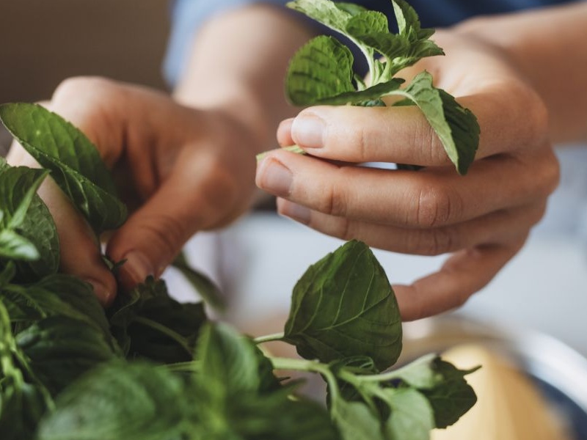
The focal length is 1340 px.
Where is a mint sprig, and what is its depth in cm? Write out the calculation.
Location: (384, 68)
Opposite edges: (288, 5), (478, 132)
Apparent size = sqrt((478 - 288)**2 + (132 - 5)**2) = 229 px
Real size ~ 7.5 cm
Distance = focal length * real size / apparent size = 1340 * 7.5 / 229 = 43.9 cm
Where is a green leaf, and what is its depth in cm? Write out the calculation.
Location: (117, 409)
Opposite edges: (41, 424), (183, 397)
Apparent size = sqrt((183 - 41)**2 + (424 - 397)**2) = 145 px
Real size ~ 3.9 cm
Distance = focal length * real size / apparent size = 1340 * 3.9 / 145 = 36.0 cm
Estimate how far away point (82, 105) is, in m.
0.572
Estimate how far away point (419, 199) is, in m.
0.491
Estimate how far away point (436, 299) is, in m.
0.550
